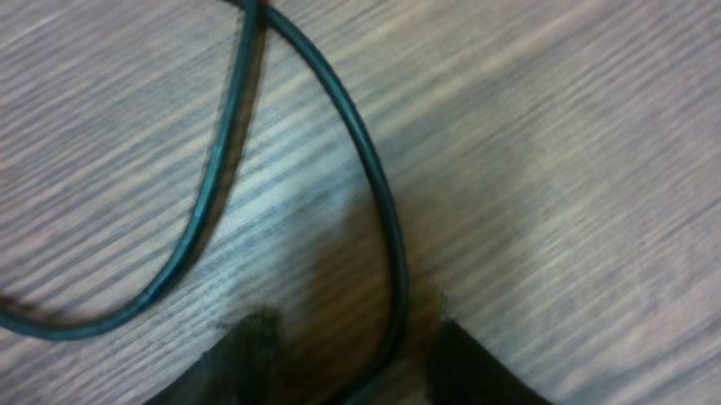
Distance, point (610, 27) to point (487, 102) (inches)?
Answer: 1.7
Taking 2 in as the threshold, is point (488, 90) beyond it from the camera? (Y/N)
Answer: Y.
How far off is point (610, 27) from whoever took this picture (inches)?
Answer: 4.1
